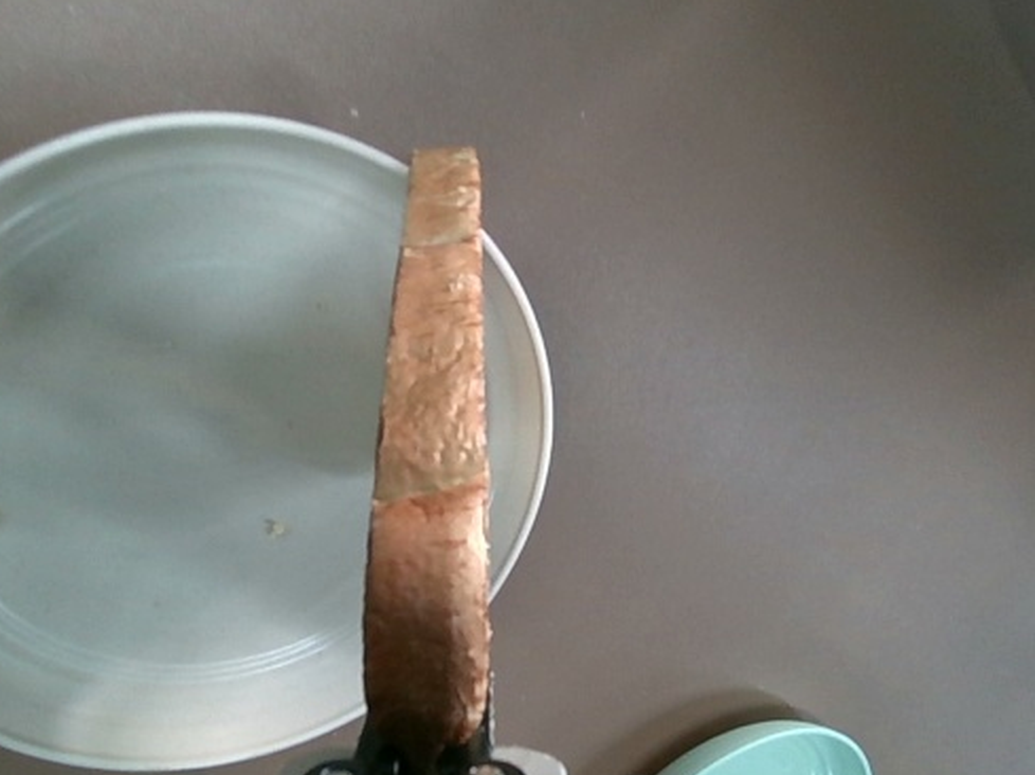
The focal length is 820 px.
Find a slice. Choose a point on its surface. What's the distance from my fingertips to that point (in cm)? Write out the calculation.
Where the fingertips would meet: pixel (432, 714), depth: about 16.4 cm
Slice: pixel (426, 623), depth: about 11.8 cm
Ahead = object depth - fingertip depth = 11.8 - 16.4 = -4.6 cm
Right of the fingertips: about 0.2 cm
Down from the fingertips: about -3.1 cm
Straight-line distance = sqrt(ahead^2 + right^2 + down^2) = sqrt((-4.6)^2 + 0.2^2 + (-3.1)^2) = 5.6 cm
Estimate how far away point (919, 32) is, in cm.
31.3
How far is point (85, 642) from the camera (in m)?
0.249
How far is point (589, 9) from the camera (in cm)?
25.4
